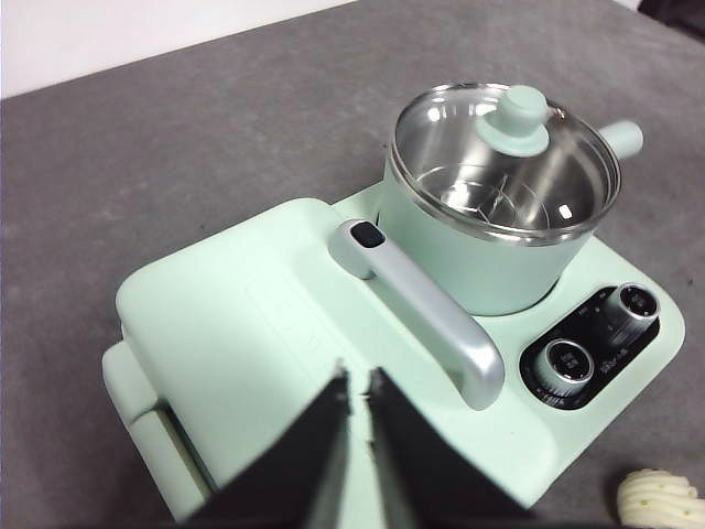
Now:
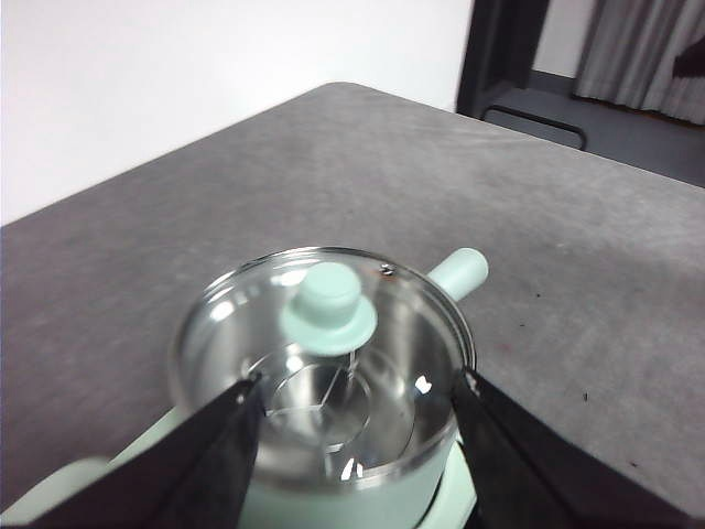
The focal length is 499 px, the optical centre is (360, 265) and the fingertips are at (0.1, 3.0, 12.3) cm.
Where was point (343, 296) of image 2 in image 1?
[535, 110]
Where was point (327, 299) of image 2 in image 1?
[522, 110]
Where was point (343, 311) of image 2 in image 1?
[530, 123]
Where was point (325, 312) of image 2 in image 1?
[517, 119]
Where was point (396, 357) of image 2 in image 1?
[537, 192]
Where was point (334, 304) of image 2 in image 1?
[526, 115]
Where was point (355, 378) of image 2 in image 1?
[501, 202]
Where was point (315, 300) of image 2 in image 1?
[512, 109]
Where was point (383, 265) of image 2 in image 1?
[558, 110]
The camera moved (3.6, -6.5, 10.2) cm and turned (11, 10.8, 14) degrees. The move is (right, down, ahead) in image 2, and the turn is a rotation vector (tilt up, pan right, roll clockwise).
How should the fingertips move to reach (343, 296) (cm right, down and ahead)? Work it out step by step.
Match in image 1: (535, 110)
Lens distortion: small
Without the rotation = (535, 110) rotated by (-11, -10.8, -14) degrees = (403, 190)
Disparity in y = 190 - 296 = -106 px
Pixels from centre = 190 - 265 = -75 px
Depth = (focal length * move down - pixels from centre * move ahead) / disparity = (499 * (-6.5) - (-75) * 10.2) / (-106) = (-3243.5 - (-765)) / (-106) = -2478.5 / (-106) = 23.4 cm
Right of the camera = (x - centre x) * depth / focal length = (343 - 360) * 23.4 / 499 = -0.8 cm
Down from the camera = (y - centre y) * depth / focal length = (296 - 265) * 23.4 / 499 = 1.5 cm
From the fingertips = (right, down, depth) - fingertips = (-0.8, 1.5, 23.4) - (0.1, 3.0, 12.3) = (-0.9, -1.5, 11.1) cm
Between the fingers? no
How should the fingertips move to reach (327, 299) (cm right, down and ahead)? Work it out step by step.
Match in image 1: (522, 110)
Lens distortion: small
Without the rotation = (522, 110) rotated by (-11, -10.8, -14) degrees = (392, 193)
Disparity in y = 193 - 299 = -106 px
Pixels from centre = 193 - 265 = -72 px
Depth = (focal length * move down - pixels from centre * move ahead) / disparity = (499 * (-6.5) - (-72) * 10.2) / (-106) = (-3243.5 - (-734.4)) / (-106) = -2509.1 / (-106) = 23.7 cm
Right of the camera = (x - centre x) * depth / focal length = (327 - 360) * 23.7 / 499 = -1.6 cm
Down from the camera = (y - centre y) * depth / focal length = (299 - 265) * 23.7 / 499 = 1.6 cm
From the fingertips = (right, down, depth) - fingertips = (-1.6, 1.6, 23.7) - (0.1, 3.0, 12.3) = (-1.7, -1.4, 11.4) cm
Between the fingers? no
